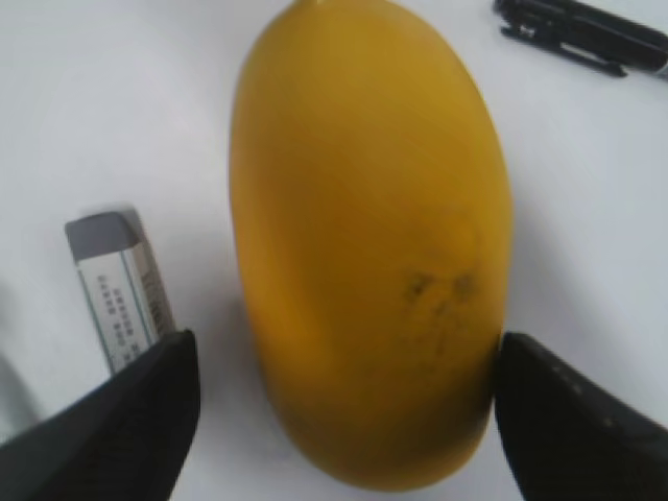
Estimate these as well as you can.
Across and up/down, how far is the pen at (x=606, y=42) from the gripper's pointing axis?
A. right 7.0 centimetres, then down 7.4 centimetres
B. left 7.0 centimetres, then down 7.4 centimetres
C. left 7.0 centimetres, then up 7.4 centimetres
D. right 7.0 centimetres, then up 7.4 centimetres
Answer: D.
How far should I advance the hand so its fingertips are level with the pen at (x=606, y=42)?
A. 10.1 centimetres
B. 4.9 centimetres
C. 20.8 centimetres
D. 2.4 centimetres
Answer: B.
